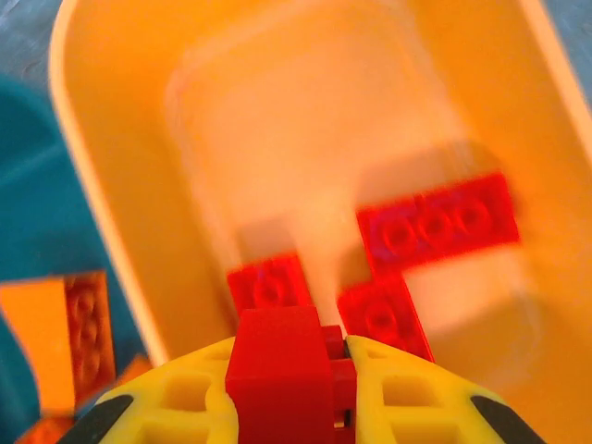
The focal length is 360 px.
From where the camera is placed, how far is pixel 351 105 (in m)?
0.181

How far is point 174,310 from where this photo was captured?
0.477 ft

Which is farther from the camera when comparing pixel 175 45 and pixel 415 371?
pixel 175 45

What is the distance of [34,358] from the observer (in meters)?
0.179

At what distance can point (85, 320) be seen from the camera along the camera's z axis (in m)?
0.189

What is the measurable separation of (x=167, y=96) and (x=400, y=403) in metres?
0.180

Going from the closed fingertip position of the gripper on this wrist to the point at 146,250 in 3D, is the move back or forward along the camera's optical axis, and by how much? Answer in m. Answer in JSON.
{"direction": "forward", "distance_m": 0.051}

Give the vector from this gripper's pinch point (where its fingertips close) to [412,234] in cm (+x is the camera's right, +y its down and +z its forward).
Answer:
(4.9, -2.8, 6.5)

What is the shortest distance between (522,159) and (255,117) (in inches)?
4.86

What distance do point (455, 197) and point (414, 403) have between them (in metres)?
0.108

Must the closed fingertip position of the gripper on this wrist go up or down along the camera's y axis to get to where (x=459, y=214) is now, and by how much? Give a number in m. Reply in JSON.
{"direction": "up", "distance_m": 0.037}

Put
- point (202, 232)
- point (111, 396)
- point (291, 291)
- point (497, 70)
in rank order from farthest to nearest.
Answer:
point (202, 232)
point (291, 291)
point (497, 70)
point (111, 396)

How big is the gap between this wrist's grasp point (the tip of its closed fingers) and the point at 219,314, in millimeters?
92

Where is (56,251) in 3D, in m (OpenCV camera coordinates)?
(-0.145, 0.019, 0.213)

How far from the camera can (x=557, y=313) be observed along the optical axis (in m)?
0.158

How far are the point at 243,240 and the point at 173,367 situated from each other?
0.392ft

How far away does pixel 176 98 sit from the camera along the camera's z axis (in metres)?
0.190

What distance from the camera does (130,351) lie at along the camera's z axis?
20.6 centimetres

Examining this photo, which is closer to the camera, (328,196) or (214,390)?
(214,390)

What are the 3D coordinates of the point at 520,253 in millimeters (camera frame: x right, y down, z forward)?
(103, 16, 167)

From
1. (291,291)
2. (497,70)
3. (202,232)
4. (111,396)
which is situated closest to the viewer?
(111,396)

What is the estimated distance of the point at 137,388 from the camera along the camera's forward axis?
0.065m

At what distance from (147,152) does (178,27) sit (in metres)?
0.061

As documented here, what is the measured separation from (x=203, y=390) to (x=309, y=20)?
0.577 ft

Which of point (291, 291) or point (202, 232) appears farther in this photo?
point (202, 232)

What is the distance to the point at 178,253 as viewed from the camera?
16.4 centimetres

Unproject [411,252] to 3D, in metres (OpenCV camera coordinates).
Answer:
(0.049, 0.015, 0.160)
